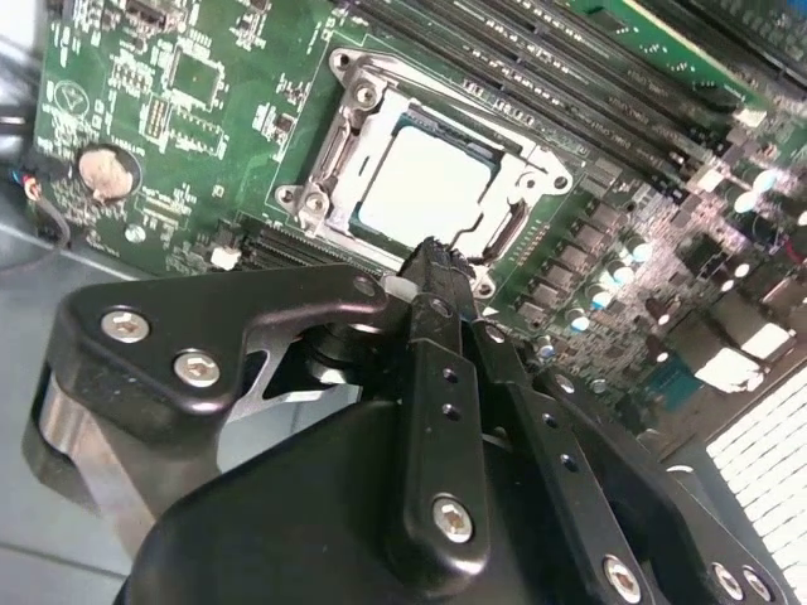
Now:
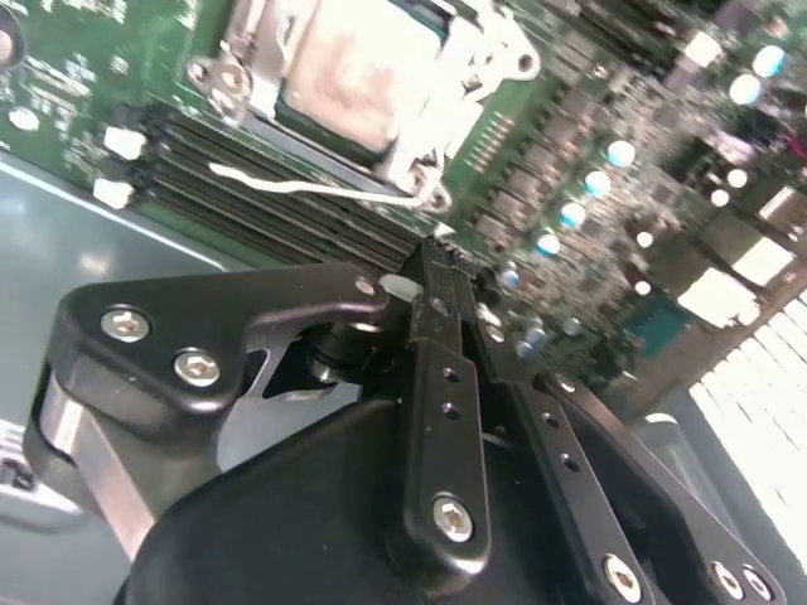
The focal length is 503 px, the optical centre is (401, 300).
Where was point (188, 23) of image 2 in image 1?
[278, 158]
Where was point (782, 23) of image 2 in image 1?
[775, 148]
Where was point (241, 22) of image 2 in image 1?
[326, 161]
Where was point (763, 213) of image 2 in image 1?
[764, 297]
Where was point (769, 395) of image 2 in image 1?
[775, 456]
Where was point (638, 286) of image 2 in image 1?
[658, 357]
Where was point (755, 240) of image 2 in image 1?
[758, 317]
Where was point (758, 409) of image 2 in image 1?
[766, 467]
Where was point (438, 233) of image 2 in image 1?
[483, 314]
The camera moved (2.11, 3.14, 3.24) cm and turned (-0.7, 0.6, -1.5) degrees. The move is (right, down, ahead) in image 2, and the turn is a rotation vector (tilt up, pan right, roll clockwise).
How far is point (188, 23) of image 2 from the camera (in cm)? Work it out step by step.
Same point in image 1: (278, 158)
Lens distortion: small
Without the rotation = (278, 158) rotated by (0.7, -0.6, 1.5) degrees = (276, 148)
Parallax in y = 148 − 23 = 125 px
Pixels from centre = 148 − 300 = -152 px
Depth = (focal length × move down − pixels from centre × move ahead) ÷ parallax = (503 × 3.14 − (-152) × 3.24) ÷ 125 = (1579.42 − (-492.48)) ÷ 125 = 2071.9 ÷ 125 = 16.6 cm
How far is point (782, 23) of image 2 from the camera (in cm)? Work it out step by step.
Same point in image 1: (775, 148)
Lens distortion: small
Without the rotation = (775, 148) rotated by (0.7, -0.6, 1.5) degrees = (772, 152)
Parallax in y = 152 − 23 = 129 px
Pixels from centre = 152 − 300 = -148 px
Depth = (focal length × move down − pixels from centre × move ahead) ÷ parallax = (503 × 3.14 − (-148) × 3.24) ÷ 129 = (1579.42 − (-479.52)) ÷ 129 = 2058.94 ÷ 129 = 16.0 cm
